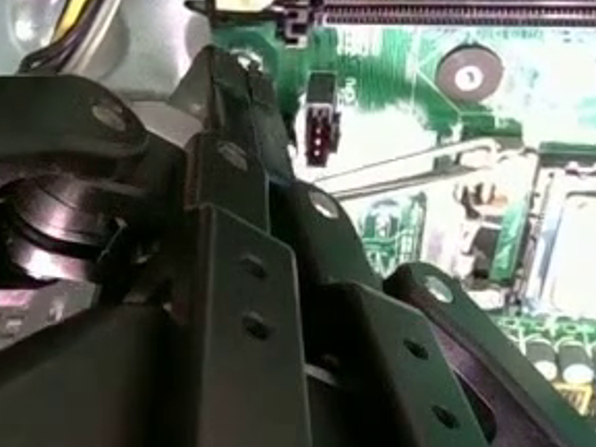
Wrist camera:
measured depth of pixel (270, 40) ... 16.4 cm
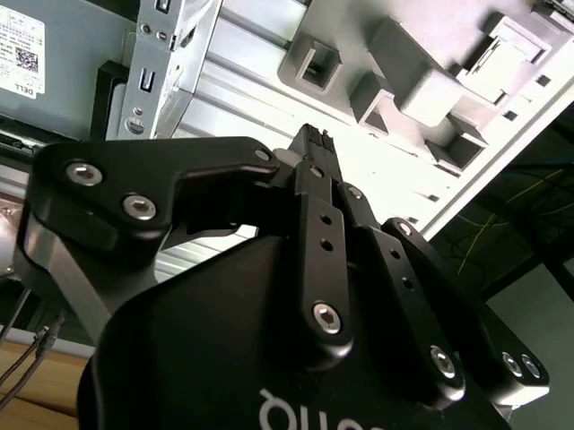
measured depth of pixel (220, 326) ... 6.6 cm
